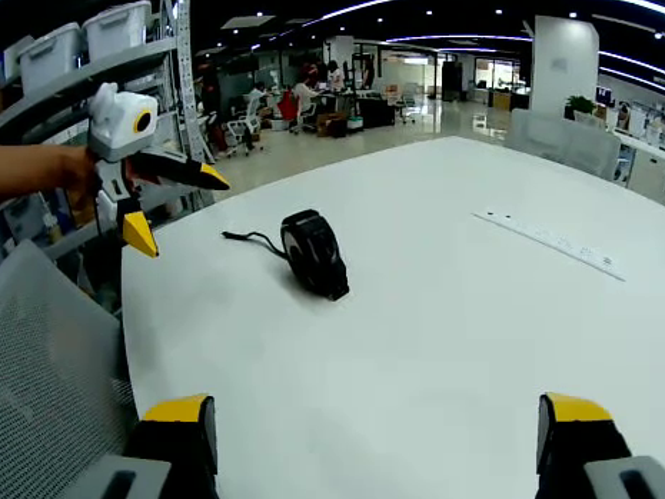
### Along the viewing direction, how far away is the tape measure located at (315, 252) (centimeters)? A rough figure will do. Reply in plain English.
The range from the camera to the tape measure located at (315, 252) is 33 centimeters.

### whats closer to the camera pixel (321, 448) or pixel (455, 382)
Reply in plain English.
Of pixel (321, 448) and pixel (455, 382), the lower depth value goes to pixel (321, 448).

### Report the depth value at pixel (455, 362). I need it in centimeters. A rough figure will do. Reply in plain English.
Pixel (455, 362) appears at a camera distance of 25 centimeters.

### Depth of pixel (318, 163) from the viewer (centimeters)? A rough figure will do. Reply in plain English.
The range from the camera to pixel (318, 163) is 334 centimeters.

### Which would the camera see as farther away: pixel (521, 451) or pixel (202, 273)? Reply in plain English.
Seen from the camera, of pixel (521, 451) and pixel (202, 273) the further one is pixel (202, 273).

### Pixel (321, 448) is how far from pixel (455, 382) (centimeters)? A rough figure will do. Reply in plain English.
Measured point to point, pixel (455, 382) and pixel (321, 448) are 13 centimeters apart.

### Is pixel (405, 57) less than 290 centimeters away from where the picture was taken? (Y/N)
N

### I'm wondering how far the tape measure located at (315, 252) is from pixel (318, 163). I need it in centimeters. A rough figure will do. Reply in plain English.
A straight line from pixel (318, 163) to the tape measure located at (315, 252) would be 316 centimeters long.

